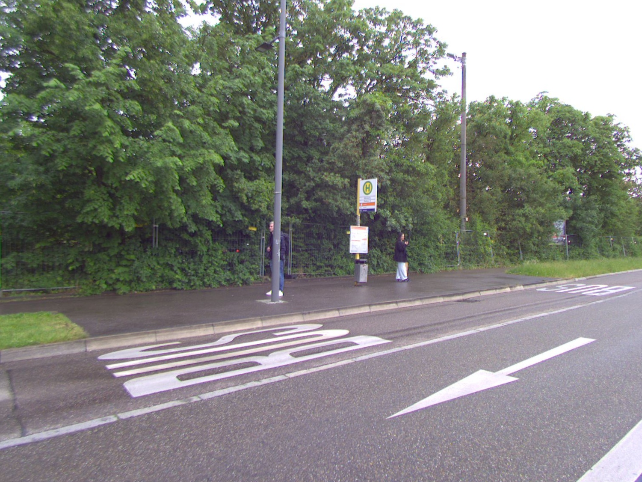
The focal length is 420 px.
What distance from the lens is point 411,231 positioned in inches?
765

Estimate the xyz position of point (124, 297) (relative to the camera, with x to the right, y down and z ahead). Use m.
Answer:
(-4.87, 1.35, 10.71)

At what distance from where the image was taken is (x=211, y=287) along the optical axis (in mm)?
12585

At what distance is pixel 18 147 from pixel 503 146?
28479 millimetres

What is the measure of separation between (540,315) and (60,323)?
9.41 m

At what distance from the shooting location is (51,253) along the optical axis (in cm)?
1081

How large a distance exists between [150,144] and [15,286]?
4.83m

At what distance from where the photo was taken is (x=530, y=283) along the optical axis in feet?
50.7

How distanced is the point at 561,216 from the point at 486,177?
5467 millimetres

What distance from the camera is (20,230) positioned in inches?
412

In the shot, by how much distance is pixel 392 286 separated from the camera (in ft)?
43.5

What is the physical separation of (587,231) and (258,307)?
3137cm

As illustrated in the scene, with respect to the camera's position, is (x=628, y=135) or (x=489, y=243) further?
(x=628, y=135)

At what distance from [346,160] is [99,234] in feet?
29.0

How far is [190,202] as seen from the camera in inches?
427

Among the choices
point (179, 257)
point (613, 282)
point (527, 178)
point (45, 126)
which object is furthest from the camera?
point (527, 178)

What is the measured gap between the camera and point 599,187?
122 ft

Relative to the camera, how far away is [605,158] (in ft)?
109

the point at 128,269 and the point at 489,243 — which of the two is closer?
the point at 128,269

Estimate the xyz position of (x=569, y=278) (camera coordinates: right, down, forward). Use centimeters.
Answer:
(1057, 151, 1769)

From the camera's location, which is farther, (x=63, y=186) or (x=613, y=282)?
(x=613, y=282)

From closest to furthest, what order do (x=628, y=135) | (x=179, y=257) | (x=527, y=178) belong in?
(x=179, y=257) → (x=527, y=178) → (x=628, y=135)

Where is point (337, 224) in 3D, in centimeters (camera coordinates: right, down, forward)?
(66, -62, 1682)
